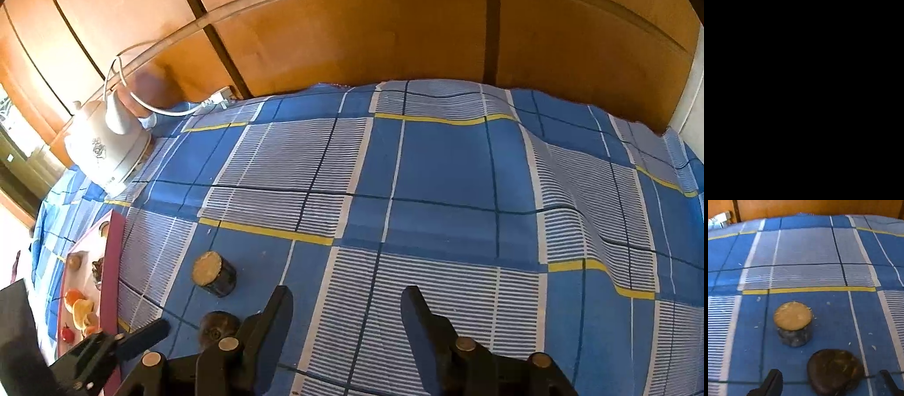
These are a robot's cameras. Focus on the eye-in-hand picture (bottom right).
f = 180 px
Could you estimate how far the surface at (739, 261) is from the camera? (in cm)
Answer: About 26.0 centimetres.
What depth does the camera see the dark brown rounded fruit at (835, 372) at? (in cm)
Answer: About 12.8 centimetres.
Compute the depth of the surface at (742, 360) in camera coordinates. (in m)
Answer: Close to 0.159 metres.
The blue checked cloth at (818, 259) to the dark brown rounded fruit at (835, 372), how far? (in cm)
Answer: roughly 16.9 centimetres
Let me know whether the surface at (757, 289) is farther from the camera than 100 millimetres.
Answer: Yes.
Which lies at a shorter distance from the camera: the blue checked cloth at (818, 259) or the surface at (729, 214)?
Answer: The blue checked cloth at (818, 259).
